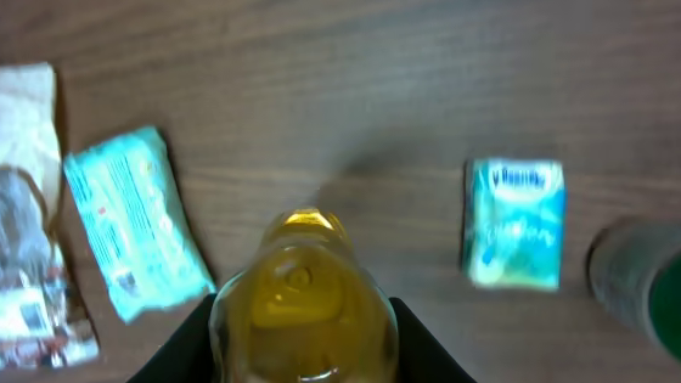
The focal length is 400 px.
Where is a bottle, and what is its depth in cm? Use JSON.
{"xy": [304, 331], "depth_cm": 7.1}
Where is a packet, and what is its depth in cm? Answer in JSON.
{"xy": [118, 174], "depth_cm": 26.8}
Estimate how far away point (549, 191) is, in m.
0.223
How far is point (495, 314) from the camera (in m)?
0.262
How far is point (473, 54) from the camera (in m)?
0.253
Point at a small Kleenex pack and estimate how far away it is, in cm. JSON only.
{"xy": [516, 189], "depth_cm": 22.7}
